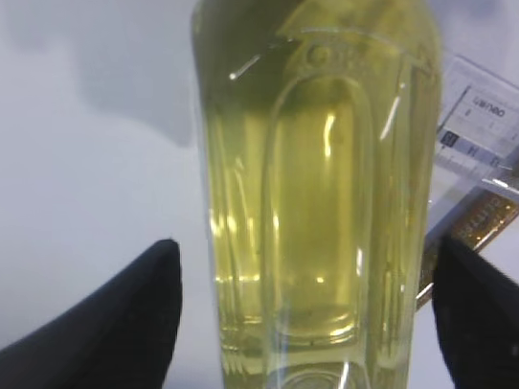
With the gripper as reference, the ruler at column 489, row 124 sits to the right.
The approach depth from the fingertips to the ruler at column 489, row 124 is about 2.2 inches.
